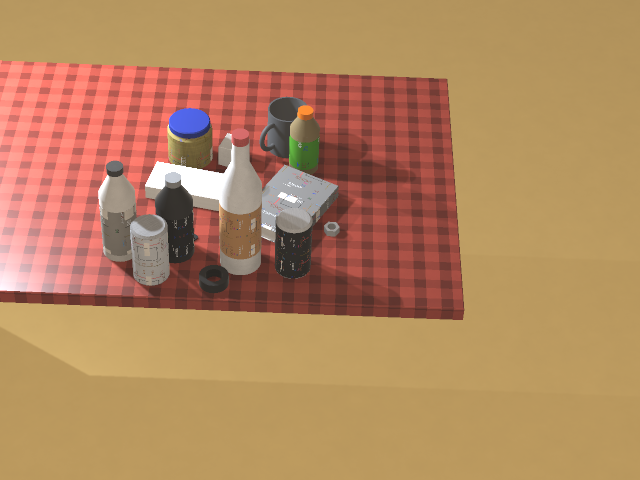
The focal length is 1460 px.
**depth of the can at x=293, y=243
In centimetres, please. Round it.**
Around 261 cm.

**Give me the range from the camera to the spot at x=387, y=387. In centimetres, please. Round it.**
Around 358 cm.

**Any idea how far the can at x=293, y=243 is from the bottle at x=116, y=213 in centimetres? Round it.**
Around 32 cm.

**Is the spot at x=123, y=257 at less than 600 cm from the camera? (yes/no)**
Yes.

**How far apart, point to point, are the spot at x=387, y=387 and the spot at x=442, y=160 in centimetres? Round it.**
Around 83 cm.

